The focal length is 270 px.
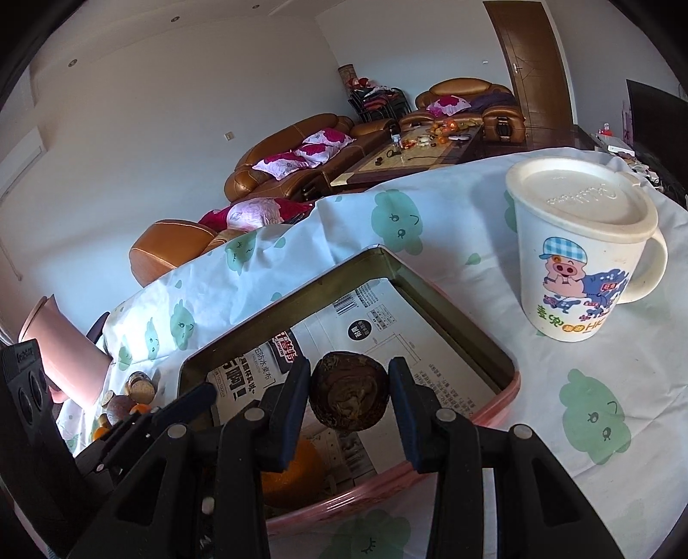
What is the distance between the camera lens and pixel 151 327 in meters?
0.32

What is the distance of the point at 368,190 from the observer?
24.1 centimetres

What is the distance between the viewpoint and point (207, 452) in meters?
0.06

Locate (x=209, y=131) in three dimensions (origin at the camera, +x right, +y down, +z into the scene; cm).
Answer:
(-140.4, -168.5, 204.8)

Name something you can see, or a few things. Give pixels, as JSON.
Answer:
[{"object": "lidded cartoon mug", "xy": [581, 254]}]

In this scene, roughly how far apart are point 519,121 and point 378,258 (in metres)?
3.15

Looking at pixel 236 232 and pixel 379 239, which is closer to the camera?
pixel 379 239

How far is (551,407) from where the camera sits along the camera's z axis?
4.29 inches

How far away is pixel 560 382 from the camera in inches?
4.56

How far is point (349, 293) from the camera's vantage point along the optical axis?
0.23 meters

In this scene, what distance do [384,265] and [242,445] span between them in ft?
0.59

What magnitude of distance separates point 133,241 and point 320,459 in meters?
2.51

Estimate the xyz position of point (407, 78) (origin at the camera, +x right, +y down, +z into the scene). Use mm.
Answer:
(915, -3269, 2880)

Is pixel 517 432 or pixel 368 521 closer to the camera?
pixel 517 432

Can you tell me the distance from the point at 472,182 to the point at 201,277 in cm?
31.1

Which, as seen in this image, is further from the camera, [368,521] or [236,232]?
[236,232]

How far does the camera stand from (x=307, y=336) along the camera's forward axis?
21.9cm

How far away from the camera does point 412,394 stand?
9.0cm
